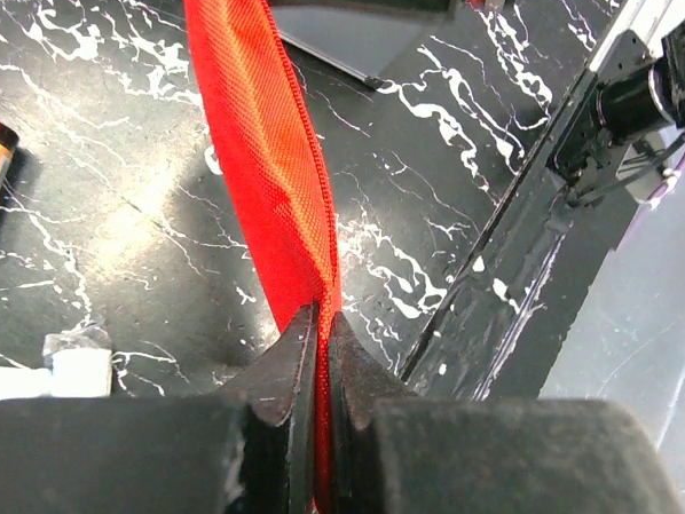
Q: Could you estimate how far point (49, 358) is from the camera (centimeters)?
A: That's 25.1 cm.
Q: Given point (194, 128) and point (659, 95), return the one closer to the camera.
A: Point (194, 128) is nearer the lens.
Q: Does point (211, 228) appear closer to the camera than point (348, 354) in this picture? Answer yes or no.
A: no
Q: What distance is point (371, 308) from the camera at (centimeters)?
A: Somewhere near 34.6 cm.
